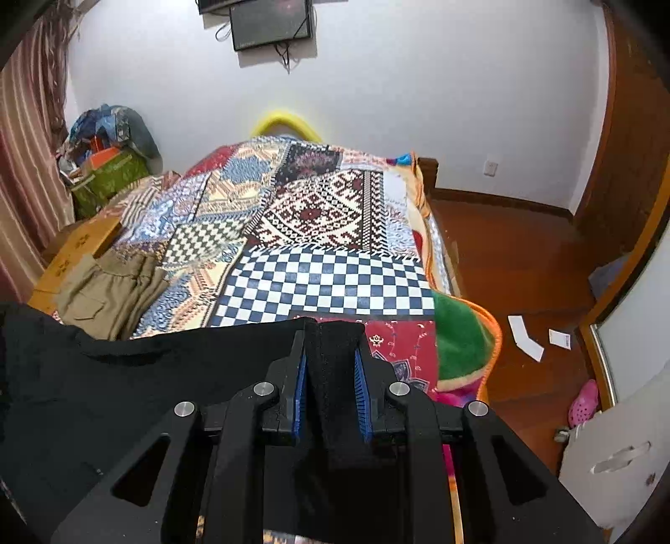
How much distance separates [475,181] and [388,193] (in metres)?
1.333

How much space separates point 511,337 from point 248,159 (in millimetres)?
1072

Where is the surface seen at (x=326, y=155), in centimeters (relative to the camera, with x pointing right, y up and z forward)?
(-0.3, 29.0, 57.1)

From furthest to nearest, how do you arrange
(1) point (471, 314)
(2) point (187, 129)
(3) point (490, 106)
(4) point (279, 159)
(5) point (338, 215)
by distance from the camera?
(2) point (187, 129)
(3) point (490, 106)
(4) point (279, 159)
(5) point (338, 215)
(1) point (471, 314)

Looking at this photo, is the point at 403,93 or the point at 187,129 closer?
the point at 403,93

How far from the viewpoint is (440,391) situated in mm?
222

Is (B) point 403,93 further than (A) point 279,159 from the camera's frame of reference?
Yes

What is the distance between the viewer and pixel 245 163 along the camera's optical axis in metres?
0.544

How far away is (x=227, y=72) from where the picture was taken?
100.8cm

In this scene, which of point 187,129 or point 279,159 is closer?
point 279,159

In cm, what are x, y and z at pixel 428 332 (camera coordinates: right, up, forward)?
(10.1, -5.5, 24.3)

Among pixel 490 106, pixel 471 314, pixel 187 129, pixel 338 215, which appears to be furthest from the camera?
pixel 187 129

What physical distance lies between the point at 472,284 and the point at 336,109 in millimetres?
1108

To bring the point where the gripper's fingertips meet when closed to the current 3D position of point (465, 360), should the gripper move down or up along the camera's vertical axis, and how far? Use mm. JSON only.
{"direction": "down", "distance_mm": 49}

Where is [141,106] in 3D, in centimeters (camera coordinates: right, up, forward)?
(-123.7, 113.2, 109.3)

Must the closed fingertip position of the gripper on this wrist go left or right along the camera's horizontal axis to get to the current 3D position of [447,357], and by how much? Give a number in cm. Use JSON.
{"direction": "right", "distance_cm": 11.7}

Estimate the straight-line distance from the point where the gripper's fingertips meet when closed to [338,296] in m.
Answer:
0.150

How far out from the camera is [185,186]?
0.521 metres

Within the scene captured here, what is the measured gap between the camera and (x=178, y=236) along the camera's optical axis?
1.462 ft

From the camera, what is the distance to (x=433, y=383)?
0.215 meters

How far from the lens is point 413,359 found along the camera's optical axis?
229 millimetres

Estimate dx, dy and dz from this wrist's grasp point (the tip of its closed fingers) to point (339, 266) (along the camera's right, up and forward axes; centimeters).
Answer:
(1.3, 4.9, 16.8)

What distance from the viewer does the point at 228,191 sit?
1.581ft

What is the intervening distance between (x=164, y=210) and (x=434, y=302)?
562mm

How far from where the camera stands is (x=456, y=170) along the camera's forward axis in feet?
4.400

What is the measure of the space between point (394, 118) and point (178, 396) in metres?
1.469

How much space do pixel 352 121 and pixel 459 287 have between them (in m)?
1.129
